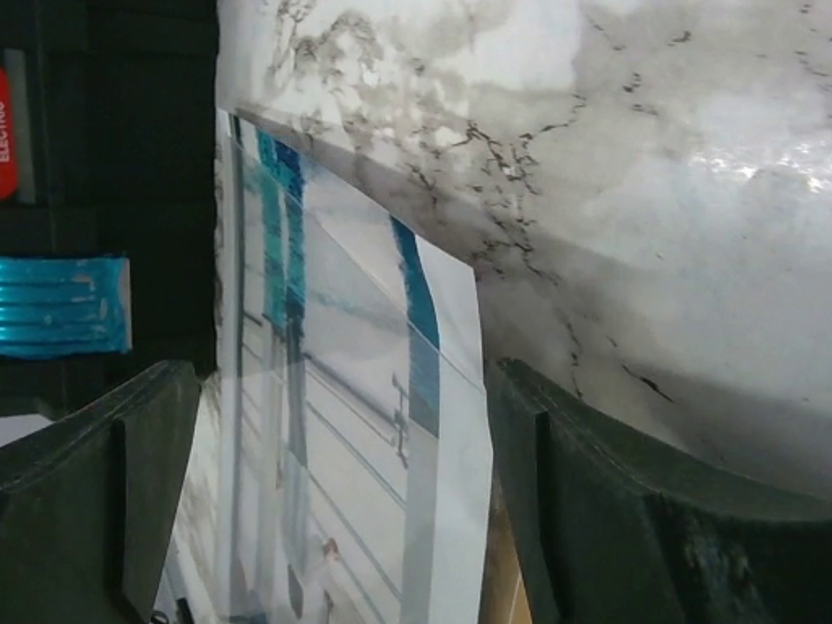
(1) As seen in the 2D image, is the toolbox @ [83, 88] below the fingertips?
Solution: no
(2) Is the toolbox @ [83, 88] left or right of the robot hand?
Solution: left
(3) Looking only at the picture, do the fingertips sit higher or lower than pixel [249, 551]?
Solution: higher
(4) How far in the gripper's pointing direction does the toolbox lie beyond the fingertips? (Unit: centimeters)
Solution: about 25.3 centimetres
